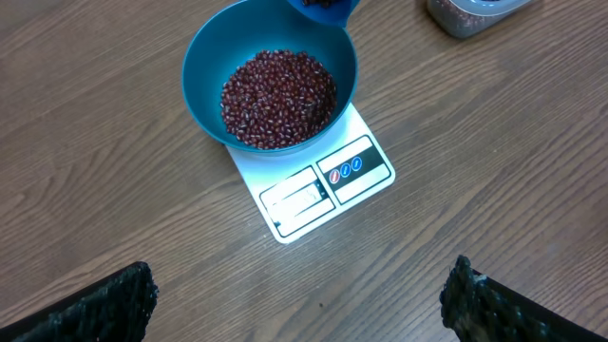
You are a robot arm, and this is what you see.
Input: what is distance of point (199, 54) to the camera
A: 580 mm B: 311 mm
Output: B
Input: Please tell me the depth of point (243, 321) as seen from the camera.
A: 326 mm B: 606 mm C: 2100 mm D: 1128 mm
Output: A
Input: How far would I have to move to get from point (288, 232) to point (405, 99) in a straight line?
A: 70 mm B: 383 mm C: 123 mm D: 217 mm
Output: D
Input: Depth difference? point (405, 99) vs. point (288, 232).
A: 50 mm B: 16 mm C: 29 mm D: 9 mm
Output: A
Input: What's the distance to point (44, 293) from the camera position?
A: 204 mm B: 344 mm
Output: B
Input: I'd like to know which is nearer the camera: point (139, 151) or point (218, 53).
A: point (139, 151) B: point (218, 53)
Output: B
Input: How far is point (218, 53) located from point (44, 293)?
A: 92 mm B: 628 mm C: 175 mm D: 332 mm
Output: D
Input: Measure point (243, 321) to point (199, 54), straight line.
A: 405 mm B: 281 mm
Output: B
